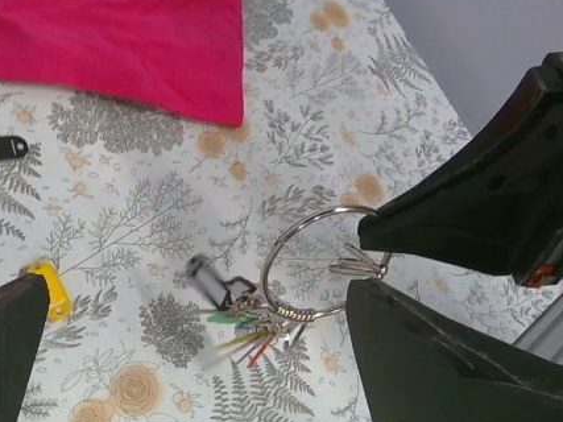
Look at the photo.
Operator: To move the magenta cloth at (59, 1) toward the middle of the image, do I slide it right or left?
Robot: right
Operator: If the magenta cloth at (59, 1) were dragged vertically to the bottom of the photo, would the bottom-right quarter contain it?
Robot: no
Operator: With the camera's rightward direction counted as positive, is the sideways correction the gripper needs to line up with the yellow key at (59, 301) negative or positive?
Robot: negative
